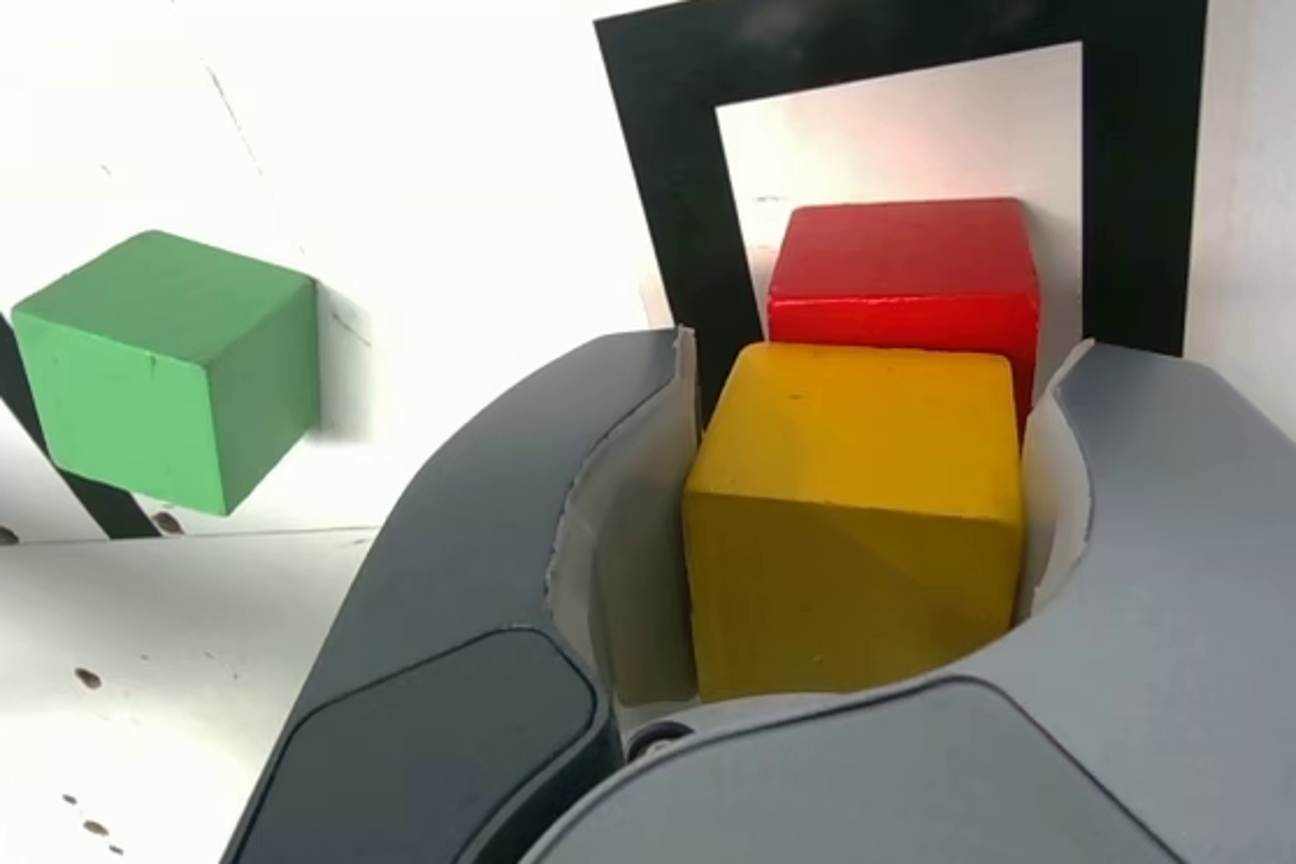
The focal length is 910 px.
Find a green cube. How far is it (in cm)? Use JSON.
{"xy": [173, 354], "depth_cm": 16.9}
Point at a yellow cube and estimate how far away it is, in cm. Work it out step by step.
Pixel: (853, 486)
Edge pixels: (686, 525), (1020, 505)
Apparent size = sqrt((1020 - 686)^2 + (525 - 505)^2) = 335 px
Actual size ≈ 3.9 cm
Distance = focal length * actual size / apparent size = 910 * 3.9 / 335 = 10.6 cm
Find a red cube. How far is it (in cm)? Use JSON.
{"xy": [879, 272], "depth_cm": 14.1}
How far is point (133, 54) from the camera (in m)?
0.18
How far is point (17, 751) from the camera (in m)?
0.36
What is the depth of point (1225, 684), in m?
0.06
